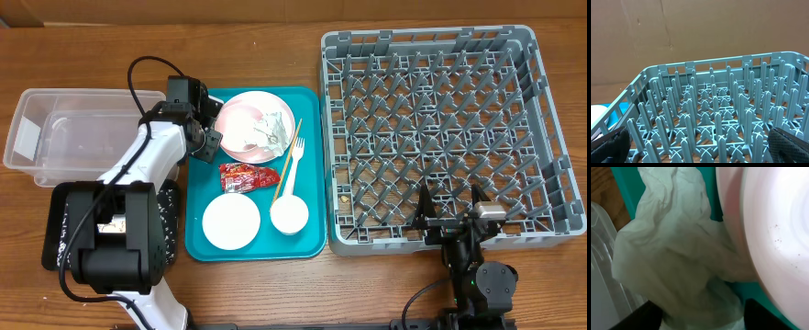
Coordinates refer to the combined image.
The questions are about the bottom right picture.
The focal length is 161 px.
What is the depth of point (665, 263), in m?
0.09
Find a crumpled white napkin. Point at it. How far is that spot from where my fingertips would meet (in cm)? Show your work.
Where the fingertips would meet: pixel (702, 304), depth ≈ 9.5 cm
Crumpled white napkin: pixel (679, 257), depth ≈ 9.1 cm
Forward = object depth - fingertip depth = 9.1 - 9.5 = -0.4 cm
Right of the fingertips ≈ -1.3 cm
Down from the fingertips ≈ -2.8 cm
Total distance = √(forward² + right² + down²) = √((-0.4)² + (-1.3)² + (-2.8)²) = 3.1 cm
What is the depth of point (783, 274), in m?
0.09
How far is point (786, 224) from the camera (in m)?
0.09
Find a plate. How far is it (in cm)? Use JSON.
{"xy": [802, 232], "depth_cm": 9.6}
